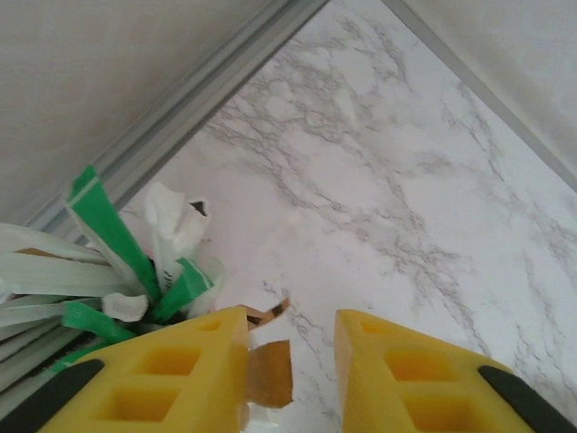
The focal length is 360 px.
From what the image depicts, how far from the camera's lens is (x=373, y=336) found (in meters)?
0.075

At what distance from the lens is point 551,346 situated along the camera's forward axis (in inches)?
15.99

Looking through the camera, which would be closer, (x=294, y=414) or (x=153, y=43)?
(x=153, y=43)

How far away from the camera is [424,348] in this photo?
71 millimetres

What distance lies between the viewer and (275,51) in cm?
37.8

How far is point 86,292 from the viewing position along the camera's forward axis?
0.159 metres

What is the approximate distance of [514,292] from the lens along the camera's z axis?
0.403 metres

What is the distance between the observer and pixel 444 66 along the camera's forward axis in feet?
1.371

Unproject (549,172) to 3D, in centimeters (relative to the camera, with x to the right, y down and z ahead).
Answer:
(32.0, -5.4, 43.5)

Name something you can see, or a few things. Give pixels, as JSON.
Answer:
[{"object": "brown scrap", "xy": [269, 372]}]

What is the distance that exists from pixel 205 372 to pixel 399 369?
0.037 meters

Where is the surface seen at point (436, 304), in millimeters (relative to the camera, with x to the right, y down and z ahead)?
(157, 94, 380)

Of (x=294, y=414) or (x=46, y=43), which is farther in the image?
(x=294, y=414)

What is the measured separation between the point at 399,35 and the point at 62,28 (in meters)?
0.346

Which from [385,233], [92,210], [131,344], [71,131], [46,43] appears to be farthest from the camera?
[385,233]

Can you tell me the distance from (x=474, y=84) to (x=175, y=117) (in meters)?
0.349

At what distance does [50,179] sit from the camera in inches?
12.40

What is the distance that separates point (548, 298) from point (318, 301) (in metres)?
0.278
